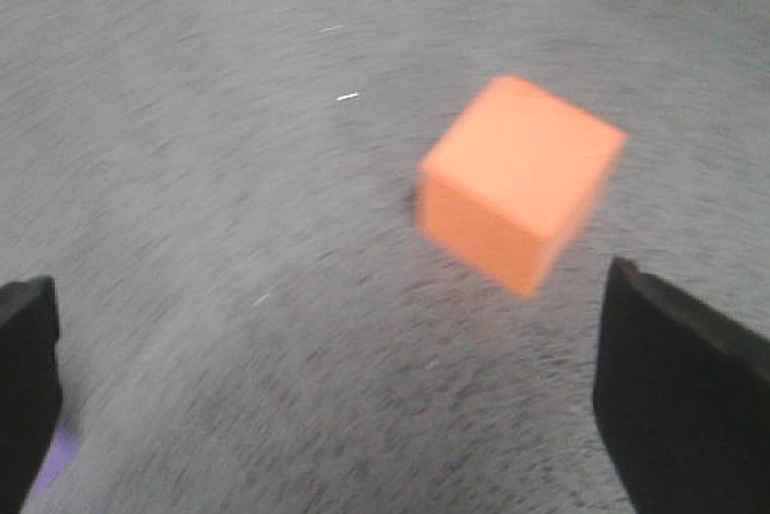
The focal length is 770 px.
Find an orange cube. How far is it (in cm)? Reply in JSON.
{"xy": [512, 182], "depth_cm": 30.2}
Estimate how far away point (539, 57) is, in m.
0.429
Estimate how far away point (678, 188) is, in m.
0.379
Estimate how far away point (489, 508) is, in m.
0.300
